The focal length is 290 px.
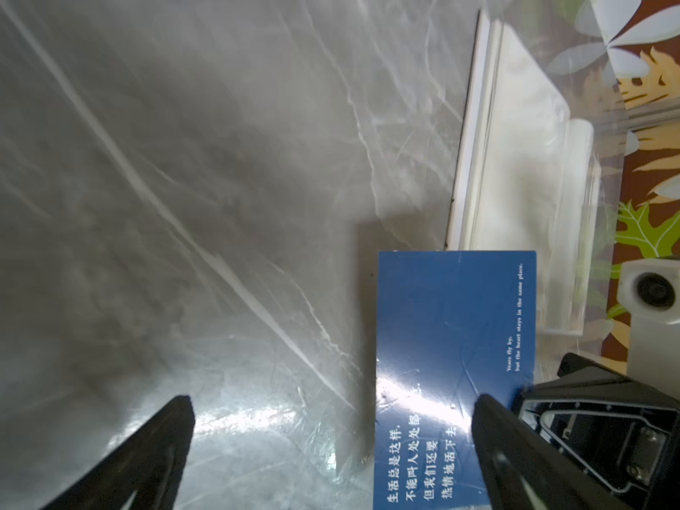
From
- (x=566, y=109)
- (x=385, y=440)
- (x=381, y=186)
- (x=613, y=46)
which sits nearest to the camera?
(x=385, y=440)

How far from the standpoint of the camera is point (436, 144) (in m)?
0.214

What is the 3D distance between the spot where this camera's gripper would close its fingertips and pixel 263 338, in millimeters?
55

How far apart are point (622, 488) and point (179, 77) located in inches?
11.34

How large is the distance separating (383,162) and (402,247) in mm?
55

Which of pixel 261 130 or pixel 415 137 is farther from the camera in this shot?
pixel 415 137

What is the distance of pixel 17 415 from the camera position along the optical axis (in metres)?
0.086

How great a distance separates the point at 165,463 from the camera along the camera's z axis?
0.081m

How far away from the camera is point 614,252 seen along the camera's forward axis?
0.639m

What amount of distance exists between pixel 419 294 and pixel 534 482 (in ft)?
0.299

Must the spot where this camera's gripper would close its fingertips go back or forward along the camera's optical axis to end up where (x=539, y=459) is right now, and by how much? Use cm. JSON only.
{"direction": "back", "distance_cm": 2.6}

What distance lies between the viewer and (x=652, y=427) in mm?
162

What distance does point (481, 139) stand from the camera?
23.7 centimetres

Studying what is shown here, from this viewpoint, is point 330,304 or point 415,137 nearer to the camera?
point 330,304

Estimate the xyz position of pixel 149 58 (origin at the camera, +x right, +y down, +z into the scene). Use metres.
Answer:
(-0.070, -0.068, 0.102)

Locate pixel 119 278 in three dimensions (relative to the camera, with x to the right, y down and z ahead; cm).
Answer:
(-8.0, 0.8, 10.1)

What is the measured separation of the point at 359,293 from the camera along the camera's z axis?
0.175m

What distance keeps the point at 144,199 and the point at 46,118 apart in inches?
1.32

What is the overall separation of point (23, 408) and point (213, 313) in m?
0.061

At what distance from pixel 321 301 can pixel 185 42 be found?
0.123 meters

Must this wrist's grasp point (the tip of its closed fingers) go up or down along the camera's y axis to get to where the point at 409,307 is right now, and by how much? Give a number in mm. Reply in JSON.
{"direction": "up", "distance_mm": 23}

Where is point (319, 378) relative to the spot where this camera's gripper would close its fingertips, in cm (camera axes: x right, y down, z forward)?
(-0.8, 1.5, 6.4)

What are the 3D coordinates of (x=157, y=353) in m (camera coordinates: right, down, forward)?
(-0.071, 0.036, 0.109)

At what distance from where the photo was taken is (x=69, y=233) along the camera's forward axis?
3.60 inches

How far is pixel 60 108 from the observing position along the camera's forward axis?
88mm

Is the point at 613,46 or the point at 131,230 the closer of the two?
the point at 131,230

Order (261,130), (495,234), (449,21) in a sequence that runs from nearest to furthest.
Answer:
(261,130)
(449,21)
(495,234)
